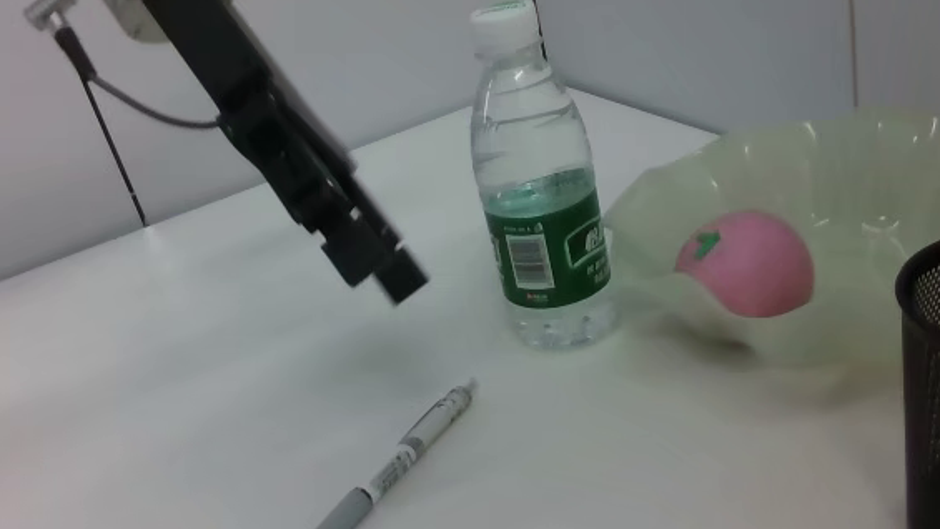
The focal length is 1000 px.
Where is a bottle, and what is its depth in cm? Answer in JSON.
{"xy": [533, 168], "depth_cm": 49.0}
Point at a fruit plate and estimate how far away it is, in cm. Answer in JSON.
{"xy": [870, 185], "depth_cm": 56.2}
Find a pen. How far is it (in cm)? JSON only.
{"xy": [360, 501], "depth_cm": 44.9}
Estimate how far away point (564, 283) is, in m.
0.51
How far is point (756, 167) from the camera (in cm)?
58.4
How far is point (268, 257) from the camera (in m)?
0.75
